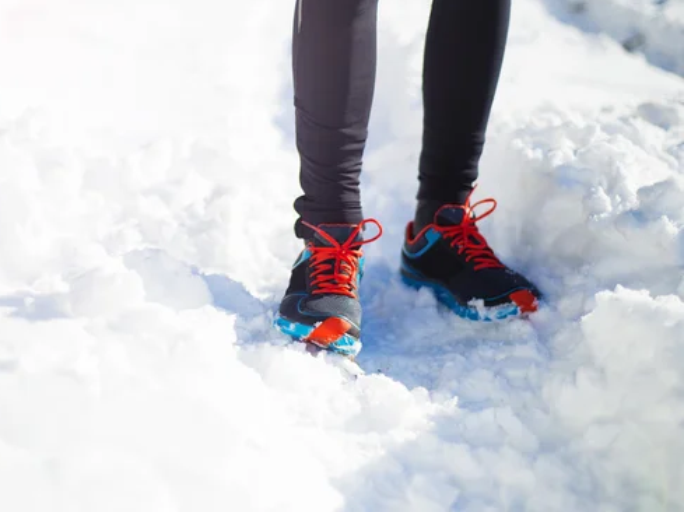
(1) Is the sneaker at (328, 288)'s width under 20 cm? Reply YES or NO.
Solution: YES
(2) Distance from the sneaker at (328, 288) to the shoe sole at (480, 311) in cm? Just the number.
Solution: 23
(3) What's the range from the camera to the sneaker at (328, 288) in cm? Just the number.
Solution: 132
